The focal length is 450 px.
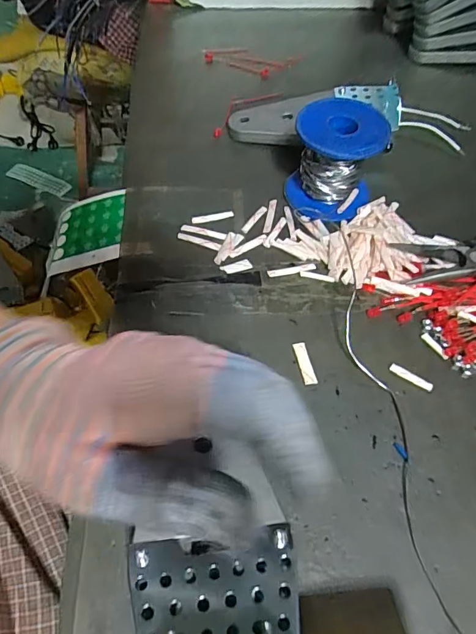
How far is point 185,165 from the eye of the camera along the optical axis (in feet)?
1.28

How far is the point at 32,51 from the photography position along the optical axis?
93.6 centimetres

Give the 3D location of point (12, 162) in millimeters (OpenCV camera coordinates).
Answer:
(-782, -538, 1550)

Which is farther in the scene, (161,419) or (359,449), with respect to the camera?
(359,449)

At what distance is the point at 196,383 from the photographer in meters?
0.15

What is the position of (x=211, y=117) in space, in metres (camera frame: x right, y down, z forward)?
(-0.023, -0.180, 0.402)

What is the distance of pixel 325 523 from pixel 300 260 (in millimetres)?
172

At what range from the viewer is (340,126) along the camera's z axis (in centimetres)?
30.8

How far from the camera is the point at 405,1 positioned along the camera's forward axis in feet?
1.60

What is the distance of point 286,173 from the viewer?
365mm

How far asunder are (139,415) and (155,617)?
0.09m

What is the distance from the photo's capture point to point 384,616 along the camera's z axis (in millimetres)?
202

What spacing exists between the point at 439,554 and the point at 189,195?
28.6 cm

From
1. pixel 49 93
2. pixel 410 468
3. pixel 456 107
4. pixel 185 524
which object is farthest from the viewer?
pixel 49 93

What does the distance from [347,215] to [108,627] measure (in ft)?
0.96

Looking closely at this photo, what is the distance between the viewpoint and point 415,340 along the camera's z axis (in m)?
0.28

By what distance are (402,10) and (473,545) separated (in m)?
0.54

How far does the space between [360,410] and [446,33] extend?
418 millimetres

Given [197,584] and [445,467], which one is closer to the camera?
[197,584]

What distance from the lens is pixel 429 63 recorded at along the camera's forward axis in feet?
1.57

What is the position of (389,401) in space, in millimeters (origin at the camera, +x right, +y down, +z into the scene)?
(87, 49, 258)

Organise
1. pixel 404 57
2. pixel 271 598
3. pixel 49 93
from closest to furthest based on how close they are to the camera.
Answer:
pixel 271 598 < pixel 404 57 < pixel 49 93

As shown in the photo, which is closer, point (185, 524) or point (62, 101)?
point (185, 524)
